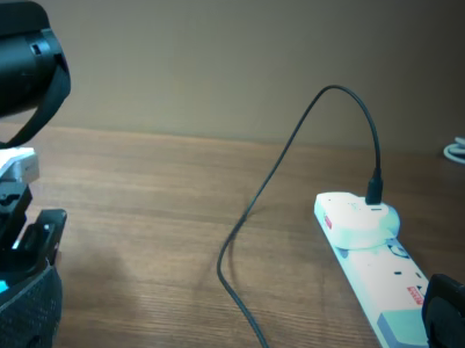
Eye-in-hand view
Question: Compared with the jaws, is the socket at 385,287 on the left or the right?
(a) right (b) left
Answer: a

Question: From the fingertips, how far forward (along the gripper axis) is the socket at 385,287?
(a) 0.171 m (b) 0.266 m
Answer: a

